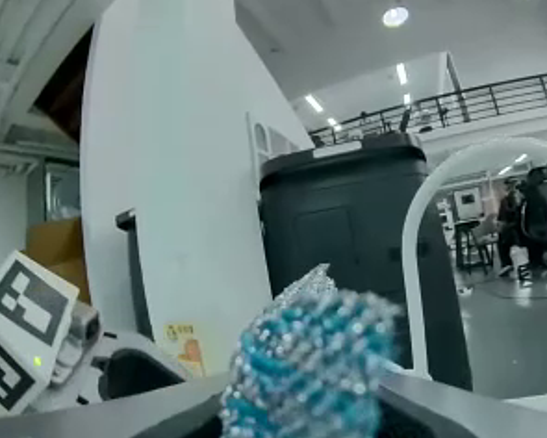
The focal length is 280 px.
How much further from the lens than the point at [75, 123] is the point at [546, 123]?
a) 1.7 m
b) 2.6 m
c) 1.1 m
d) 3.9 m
c

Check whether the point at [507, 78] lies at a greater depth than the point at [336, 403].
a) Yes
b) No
a

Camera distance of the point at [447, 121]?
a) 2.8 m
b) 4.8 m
b

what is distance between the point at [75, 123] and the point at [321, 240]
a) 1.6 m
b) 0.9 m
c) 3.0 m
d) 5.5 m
c

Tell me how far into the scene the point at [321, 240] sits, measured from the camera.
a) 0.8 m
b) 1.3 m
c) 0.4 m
a

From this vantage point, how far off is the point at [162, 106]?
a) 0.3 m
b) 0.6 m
b

